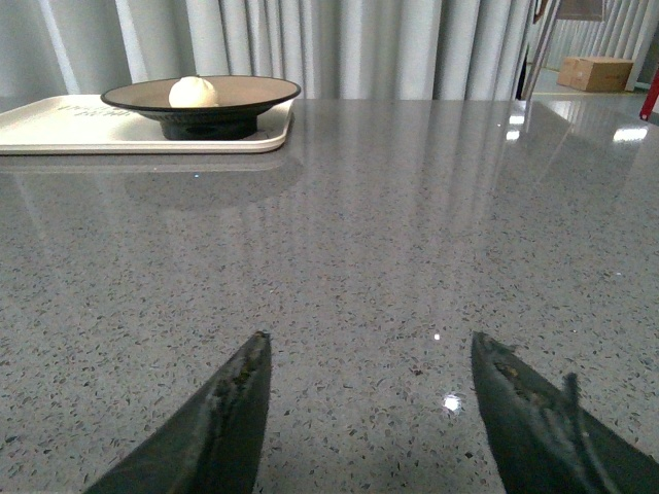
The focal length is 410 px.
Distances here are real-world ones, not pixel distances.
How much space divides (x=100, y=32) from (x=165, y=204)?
1.798 feet

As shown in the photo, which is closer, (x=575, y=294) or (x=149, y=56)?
(x=575, y=294)

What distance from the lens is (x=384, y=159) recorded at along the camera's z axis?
43.4cm

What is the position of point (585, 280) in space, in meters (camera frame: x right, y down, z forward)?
(0.153, 0.017, 0.243)

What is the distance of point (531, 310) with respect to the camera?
0.720 feet

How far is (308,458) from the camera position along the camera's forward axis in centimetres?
14.7

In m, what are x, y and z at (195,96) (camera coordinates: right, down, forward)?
(-0.154, -0.178, 0.465)

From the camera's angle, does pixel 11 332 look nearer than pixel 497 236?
Yes

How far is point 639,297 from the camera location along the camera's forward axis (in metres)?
0.229

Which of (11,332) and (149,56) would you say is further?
(149,56)

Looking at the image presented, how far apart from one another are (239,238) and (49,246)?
127 mm

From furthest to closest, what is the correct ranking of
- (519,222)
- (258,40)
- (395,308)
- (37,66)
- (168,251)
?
1. (37,66)
2. (258,40)
3. (519,222)
4. (168,251)
5. (395,308)

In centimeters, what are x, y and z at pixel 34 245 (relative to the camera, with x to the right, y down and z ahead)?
(-20.1, -0.4, 27.6)

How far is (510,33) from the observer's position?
2.226 ft

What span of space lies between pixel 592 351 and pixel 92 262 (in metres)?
0.285

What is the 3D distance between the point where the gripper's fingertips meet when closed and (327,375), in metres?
0.087

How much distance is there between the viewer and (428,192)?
1.169 feet

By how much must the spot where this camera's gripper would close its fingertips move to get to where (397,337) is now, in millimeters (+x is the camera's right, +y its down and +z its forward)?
(26, 19, 101)

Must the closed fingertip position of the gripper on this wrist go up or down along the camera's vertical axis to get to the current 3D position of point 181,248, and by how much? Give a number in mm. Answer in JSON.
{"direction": "up", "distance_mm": 25}

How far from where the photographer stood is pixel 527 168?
1.344ft

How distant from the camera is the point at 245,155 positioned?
440 mm

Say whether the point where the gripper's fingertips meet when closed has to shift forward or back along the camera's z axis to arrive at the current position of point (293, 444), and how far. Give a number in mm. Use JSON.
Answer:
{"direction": "forward", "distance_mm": 52}

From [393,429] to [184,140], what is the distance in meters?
0.413

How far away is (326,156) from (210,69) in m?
0.386

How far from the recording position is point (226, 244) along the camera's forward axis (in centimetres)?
27.9

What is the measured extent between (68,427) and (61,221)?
0.202 meters

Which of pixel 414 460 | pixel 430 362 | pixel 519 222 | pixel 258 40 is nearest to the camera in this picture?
pixel 414 460
